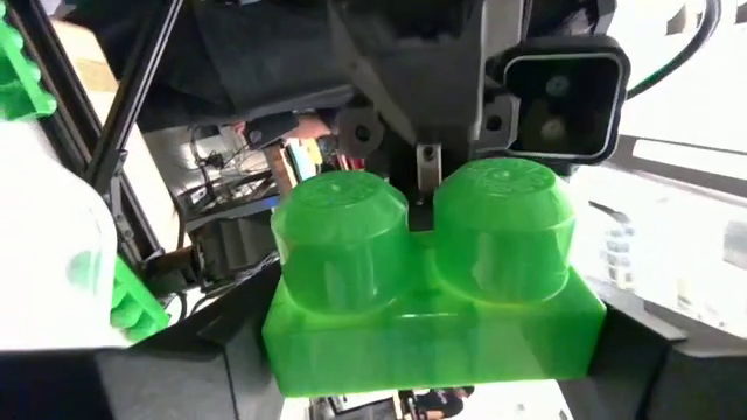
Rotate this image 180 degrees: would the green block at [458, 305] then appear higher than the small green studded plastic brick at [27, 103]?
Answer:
Yes
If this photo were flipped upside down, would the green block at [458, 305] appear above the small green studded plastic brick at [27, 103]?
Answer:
Yes
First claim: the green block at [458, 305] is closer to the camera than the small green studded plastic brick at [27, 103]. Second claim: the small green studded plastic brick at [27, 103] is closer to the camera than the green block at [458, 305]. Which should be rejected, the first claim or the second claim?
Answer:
The second claim
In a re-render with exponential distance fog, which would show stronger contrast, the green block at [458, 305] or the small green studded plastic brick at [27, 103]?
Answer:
The green block
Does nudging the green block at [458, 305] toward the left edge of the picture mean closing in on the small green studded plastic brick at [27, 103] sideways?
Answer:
Yes
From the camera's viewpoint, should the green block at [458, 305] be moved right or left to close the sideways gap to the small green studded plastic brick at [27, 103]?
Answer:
Left
